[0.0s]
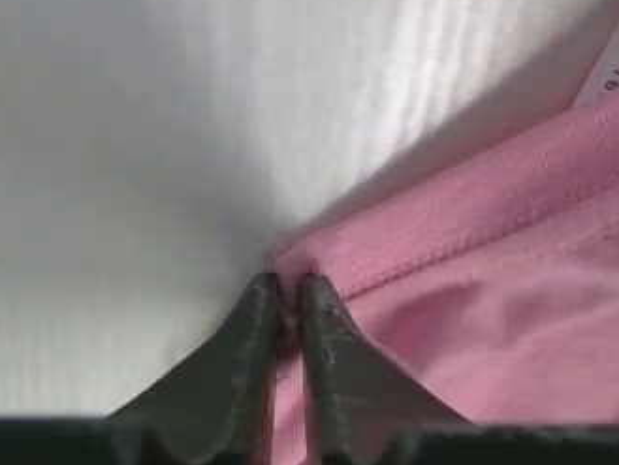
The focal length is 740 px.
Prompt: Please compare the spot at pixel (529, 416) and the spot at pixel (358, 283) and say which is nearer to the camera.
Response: The spot at pixel (358, 283)

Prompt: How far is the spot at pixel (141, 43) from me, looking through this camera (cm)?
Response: 12.1 cm

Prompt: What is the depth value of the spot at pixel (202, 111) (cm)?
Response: 12.9 cm

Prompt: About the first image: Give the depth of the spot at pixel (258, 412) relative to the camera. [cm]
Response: 8.1 cm

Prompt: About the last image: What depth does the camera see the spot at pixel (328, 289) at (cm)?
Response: 13.5 cm

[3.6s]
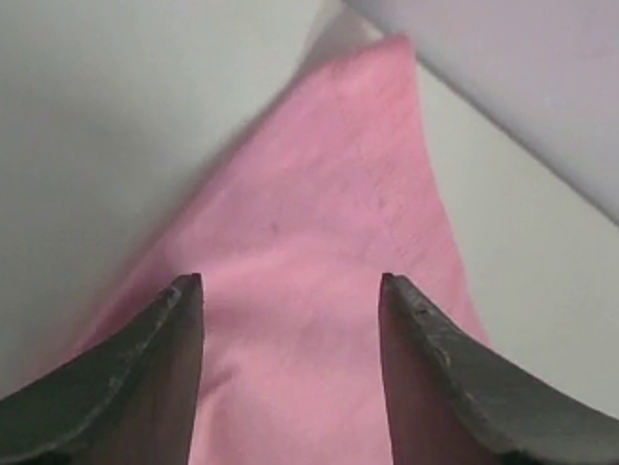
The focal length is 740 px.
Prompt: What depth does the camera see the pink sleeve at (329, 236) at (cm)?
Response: 17.7 cm

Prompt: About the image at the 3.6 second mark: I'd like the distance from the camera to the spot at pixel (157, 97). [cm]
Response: 13.7 cm

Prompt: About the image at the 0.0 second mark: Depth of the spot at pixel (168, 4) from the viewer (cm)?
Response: 11.9 cm

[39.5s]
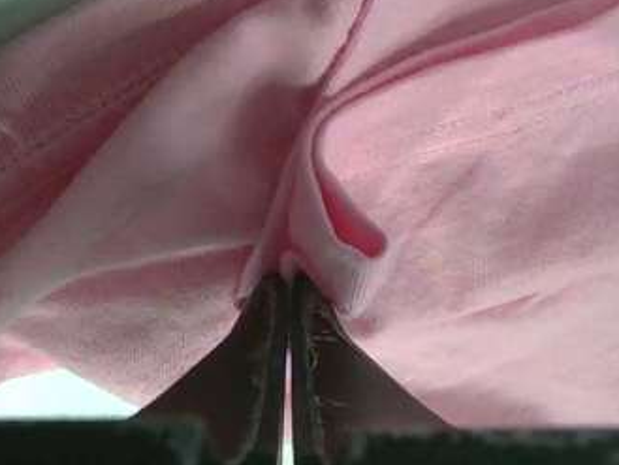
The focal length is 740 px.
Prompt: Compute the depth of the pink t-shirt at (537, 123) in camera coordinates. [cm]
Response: 15.1 cm

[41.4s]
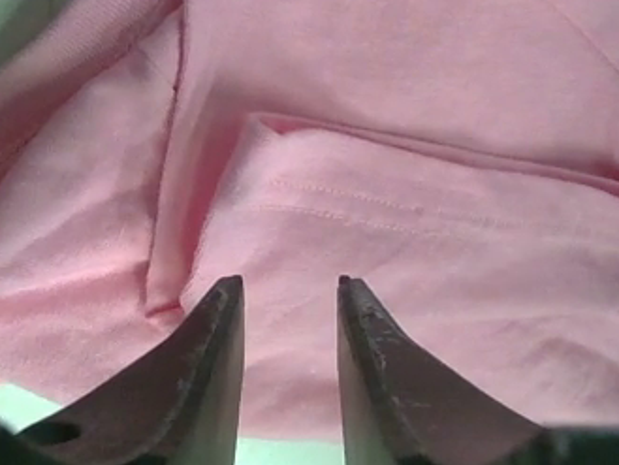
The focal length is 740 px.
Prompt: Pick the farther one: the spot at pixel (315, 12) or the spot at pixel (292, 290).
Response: The spot at pixel (292, 290)

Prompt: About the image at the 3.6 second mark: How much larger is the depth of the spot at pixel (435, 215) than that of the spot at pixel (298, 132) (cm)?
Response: 4.3 cm

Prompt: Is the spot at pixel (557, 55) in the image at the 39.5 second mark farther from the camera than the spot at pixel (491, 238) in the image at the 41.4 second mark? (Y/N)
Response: N

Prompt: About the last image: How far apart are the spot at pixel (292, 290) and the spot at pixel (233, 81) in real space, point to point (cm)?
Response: 6.2 cm

